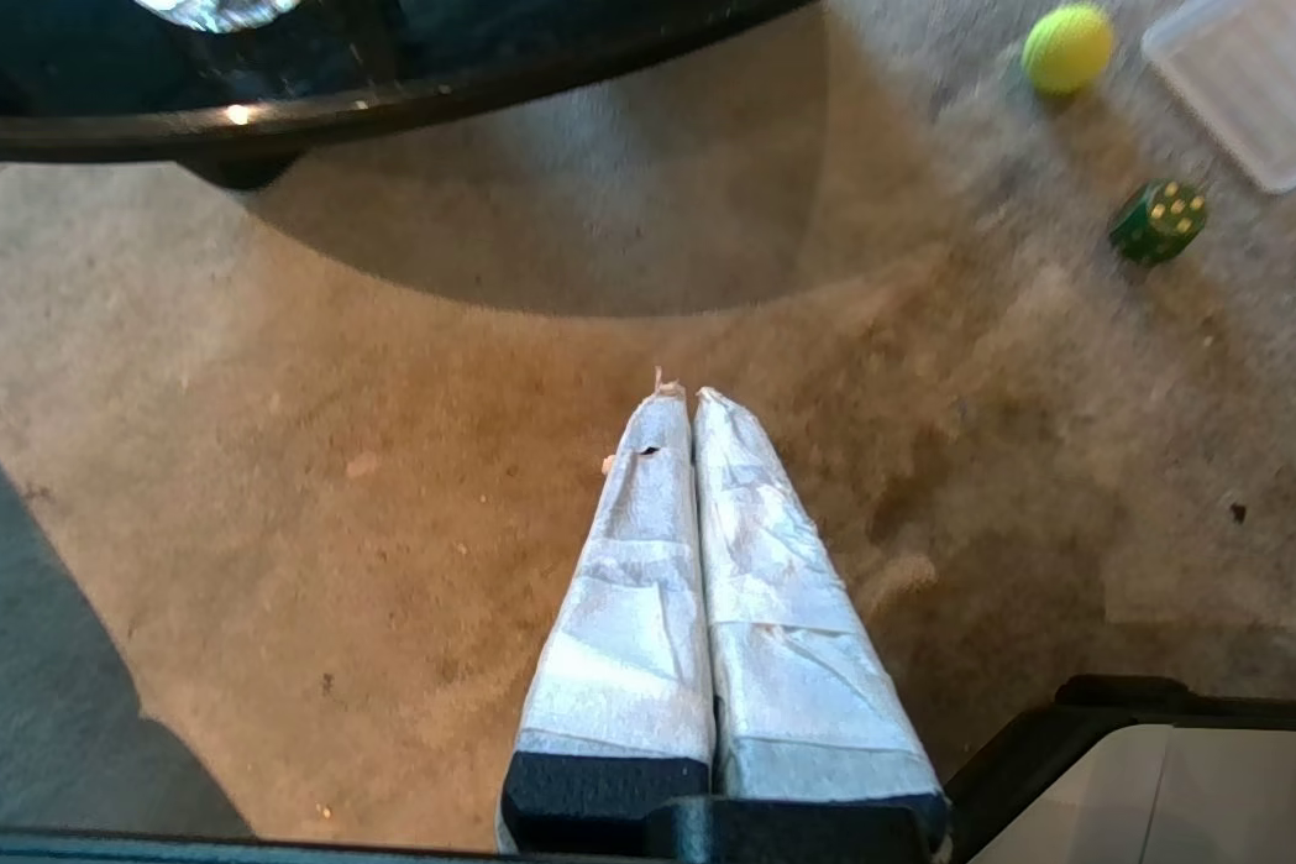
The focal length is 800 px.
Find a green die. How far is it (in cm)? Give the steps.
Location: (1163, 214)
Opposite edges: (1133, 196), (1184, 247)
Apparent size = √((1184 − 1133)² + (247 − 196)²) = 72 px
Physical size ≈ 5.8 cm
Distance = focal length × physical size ÷ apparent size = 800 × 5.8 ÷ 72 = 64.4 cm
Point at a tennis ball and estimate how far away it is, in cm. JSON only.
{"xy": [1070, 41], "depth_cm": 66.3}
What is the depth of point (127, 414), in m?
0.68
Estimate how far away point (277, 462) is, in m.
0.67
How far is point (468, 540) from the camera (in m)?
0.65
